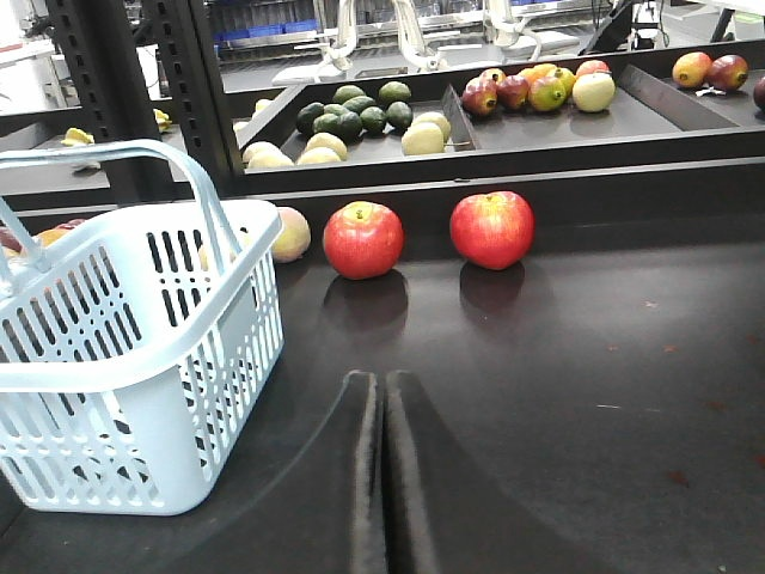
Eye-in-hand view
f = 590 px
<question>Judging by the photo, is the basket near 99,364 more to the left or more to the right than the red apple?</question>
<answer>left</answer>
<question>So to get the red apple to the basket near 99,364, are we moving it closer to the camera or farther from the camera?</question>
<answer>closer</answer>
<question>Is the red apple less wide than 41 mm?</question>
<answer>no</answer>
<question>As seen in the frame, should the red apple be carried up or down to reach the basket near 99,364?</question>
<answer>down</answer>
